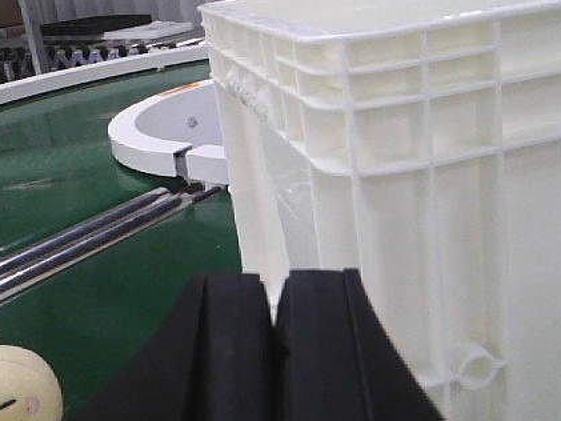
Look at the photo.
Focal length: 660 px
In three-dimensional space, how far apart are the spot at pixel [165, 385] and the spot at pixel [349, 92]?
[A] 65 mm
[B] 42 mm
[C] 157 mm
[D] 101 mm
C

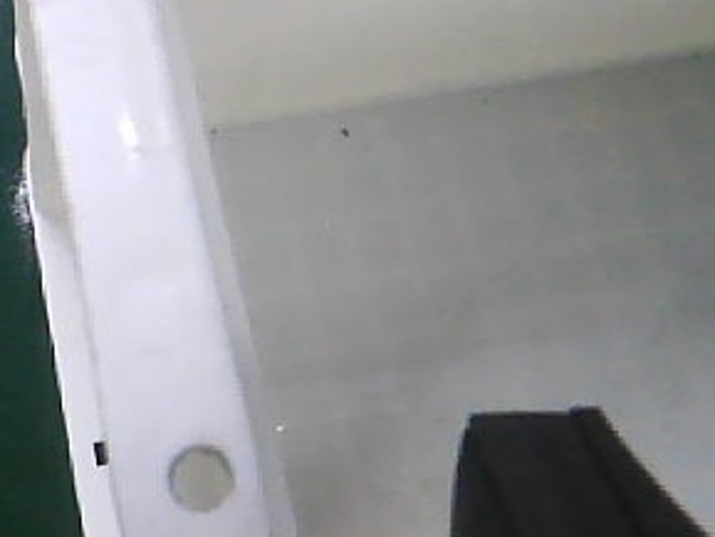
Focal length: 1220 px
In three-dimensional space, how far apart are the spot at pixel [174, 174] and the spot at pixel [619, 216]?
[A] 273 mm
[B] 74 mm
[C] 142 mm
A

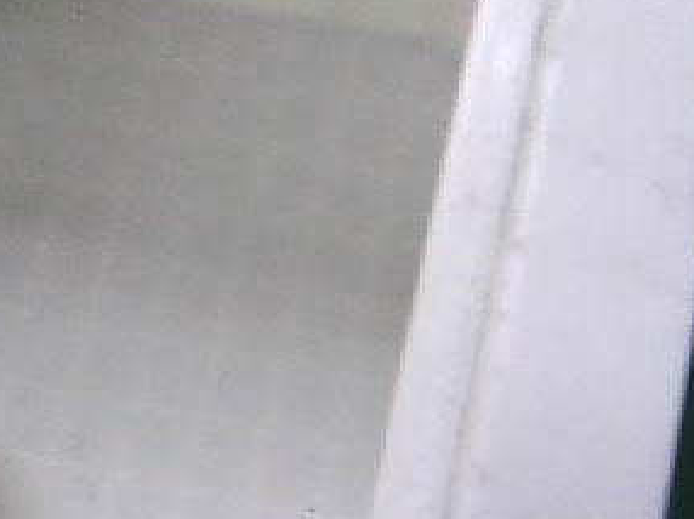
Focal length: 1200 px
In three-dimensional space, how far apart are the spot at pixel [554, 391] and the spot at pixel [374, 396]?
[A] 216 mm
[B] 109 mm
A

